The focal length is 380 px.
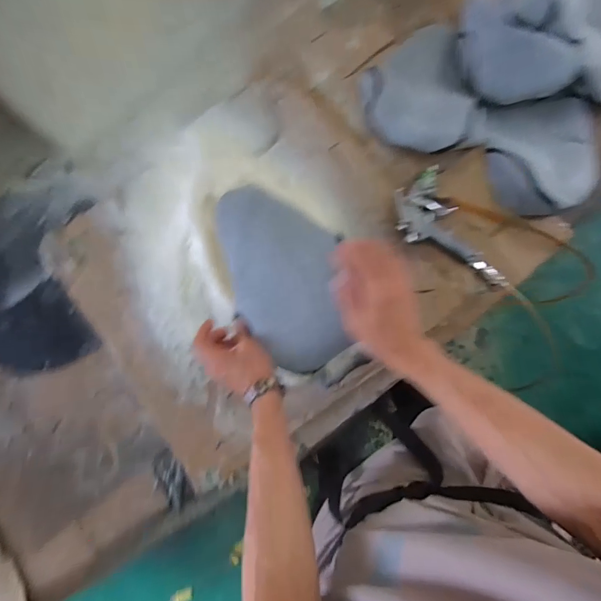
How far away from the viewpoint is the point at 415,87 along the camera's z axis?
0.659 m

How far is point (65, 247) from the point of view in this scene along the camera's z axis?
68.1 centimetres

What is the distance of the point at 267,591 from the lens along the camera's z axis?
37.6 centimetres

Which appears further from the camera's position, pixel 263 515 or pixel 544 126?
pixel 544 126

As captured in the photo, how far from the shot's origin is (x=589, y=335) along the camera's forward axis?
1.352 meters

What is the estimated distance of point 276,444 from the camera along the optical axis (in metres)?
0.462

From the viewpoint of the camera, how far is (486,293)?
2.147 ft

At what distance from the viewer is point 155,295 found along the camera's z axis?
670 millimetres

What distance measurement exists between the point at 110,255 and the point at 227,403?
13.47 inches

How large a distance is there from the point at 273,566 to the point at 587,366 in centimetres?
138.6

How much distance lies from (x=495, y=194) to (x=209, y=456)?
0.681m

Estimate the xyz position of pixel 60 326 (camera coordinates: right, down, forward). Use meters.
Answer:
(-0.443, 0.046, 0.681)

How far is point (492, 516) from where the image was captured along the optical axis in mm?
398

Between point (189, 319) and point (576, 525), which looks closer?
point (576, 525)

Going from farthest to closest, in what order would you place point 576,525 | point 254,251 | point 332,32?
point 332,32
point 254,251
point 576,525

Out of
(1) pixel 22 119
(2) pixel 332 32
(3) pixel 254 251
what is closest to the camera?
(3) pixel 254 251

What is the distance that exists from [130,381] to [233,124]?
1.659 ft

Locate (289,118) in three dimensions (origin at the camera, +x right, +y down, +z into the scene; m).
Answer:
(-0.021, -0.337, 0.677)

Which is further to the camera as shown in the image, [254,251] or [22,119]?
[22,119]

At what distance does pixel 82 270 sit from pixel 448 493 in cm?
68.0

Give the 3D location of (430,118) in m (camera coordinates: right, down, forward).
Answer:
(0.224, -0.317, 0.650)

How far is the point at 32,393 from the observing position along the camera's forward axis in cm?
69.6

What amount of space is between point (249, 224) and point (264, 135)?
0.729 ft
